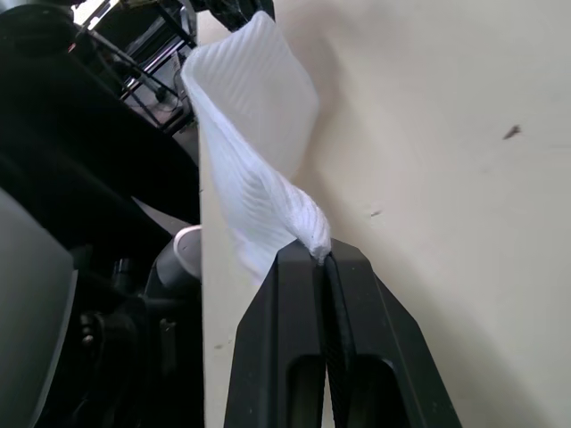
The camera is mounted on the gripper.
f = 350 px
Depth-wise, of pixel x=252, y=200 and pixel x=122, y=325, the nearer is pixel x=252, y=200.
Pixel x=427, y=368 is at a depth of 5.8cm.
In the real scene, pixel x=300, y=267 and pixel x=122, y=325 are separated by 26.3cm, point to point.
